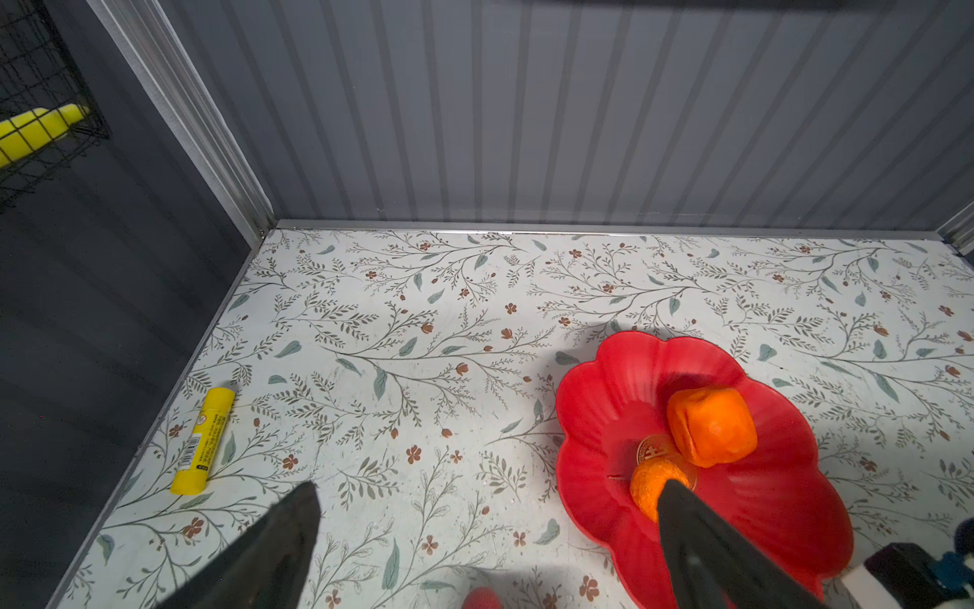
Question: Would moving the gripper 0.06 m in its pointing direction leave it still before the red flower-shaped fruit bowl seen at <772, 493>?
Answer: yes

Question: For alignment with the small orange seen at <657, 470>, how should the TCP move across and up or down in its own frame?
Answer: right: 0.158 m, down: 0.178 m

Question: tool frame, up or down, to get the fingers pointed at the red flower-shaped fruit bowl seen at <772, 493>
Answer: down

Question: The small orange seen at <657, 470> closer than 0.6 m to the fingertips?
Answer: yes

